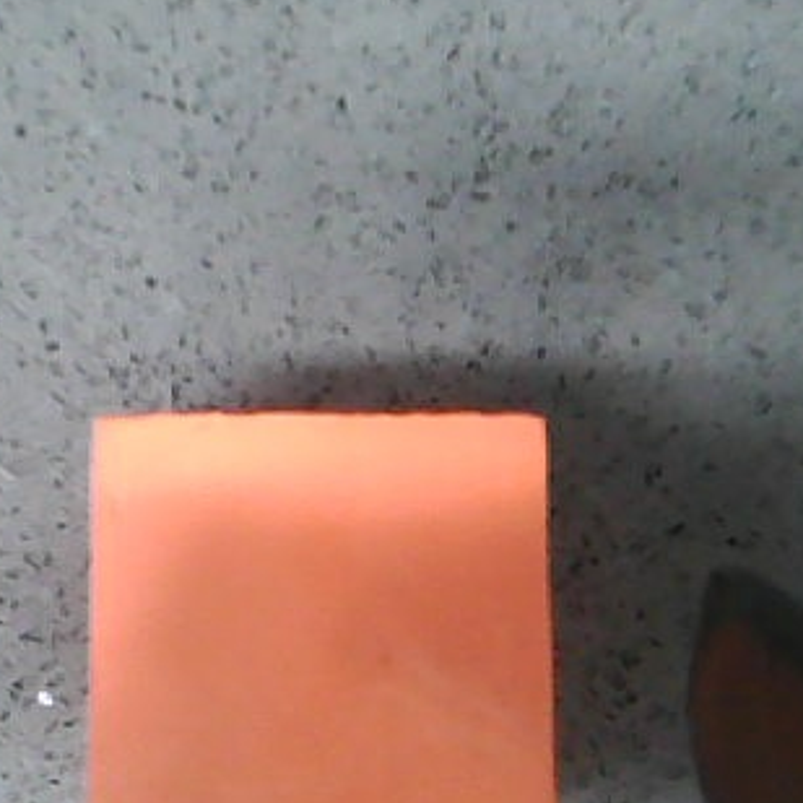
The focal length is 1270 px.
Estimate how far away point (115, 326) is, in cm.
23.2
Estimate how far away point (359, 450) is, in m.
0.161
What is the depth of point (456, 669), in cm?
15.4
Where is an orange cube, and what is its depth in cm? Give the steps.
Position in the image: (326, 669)
Edges: (92, 671), (549, 671)
Span in the image = 549 - 92 = 457 px
Real span ≈ 5.5 cm
Depth = focal length * real span / span in the image = 1270 * 5.5 / 457 = 15.3 cm
